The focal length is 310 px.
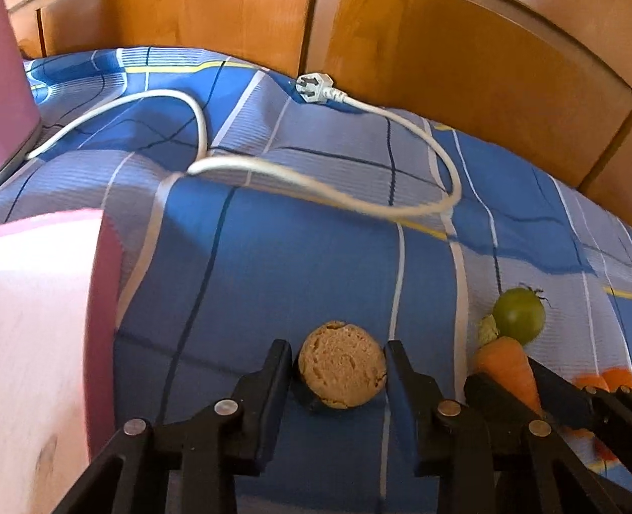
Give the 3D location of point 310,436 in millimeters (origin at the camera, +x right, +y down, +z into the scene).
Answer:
(-3, 73, 111)

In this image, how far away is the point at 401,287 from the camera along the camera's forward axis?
0.518 feet

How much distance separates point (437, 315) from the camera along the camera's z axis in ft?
0.49

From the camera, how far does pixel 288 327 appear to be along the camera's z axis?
0.452ft

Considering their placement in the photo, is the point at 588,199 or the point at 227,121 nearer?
the point at 227,121

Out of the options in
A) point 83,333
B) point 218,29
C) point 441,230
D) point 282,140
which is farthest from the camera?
point 218,29

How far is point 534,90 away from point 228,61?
1.026 ft

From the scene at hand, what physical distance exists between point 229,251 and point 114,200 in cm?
7.6

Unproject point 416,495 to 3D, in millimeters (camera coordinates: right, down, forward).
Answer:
(41, 101, 98)

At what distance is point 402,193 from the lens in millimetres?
194

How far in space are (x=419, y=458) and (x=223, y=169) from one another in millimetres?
161

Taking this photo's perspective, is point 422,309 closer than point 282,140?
Yes

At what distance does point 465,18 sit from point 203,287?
0.30 m

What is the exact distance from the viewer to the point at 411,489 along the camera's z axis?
0.328 feet

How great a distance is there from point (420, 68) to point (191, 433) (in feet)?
1.05

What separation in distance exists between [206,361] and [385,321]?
8.6 cm

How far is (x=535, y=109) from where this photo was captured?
0.25 meters

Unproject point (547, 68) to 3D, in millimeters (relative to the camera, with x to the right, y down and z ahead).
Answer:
(233, -198, 207)

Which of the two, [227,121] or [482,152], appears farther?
[482,152]

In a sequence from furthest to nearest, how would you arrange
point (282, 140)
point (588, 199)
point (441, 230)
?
point (588, 199)
point (282, 140)
point (441, 230)

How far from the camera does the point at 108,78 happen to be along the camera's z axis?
251 mm

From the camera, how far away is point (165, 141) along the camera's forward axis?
0.646ft

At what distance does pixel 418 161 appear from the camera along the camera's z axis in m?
0.22
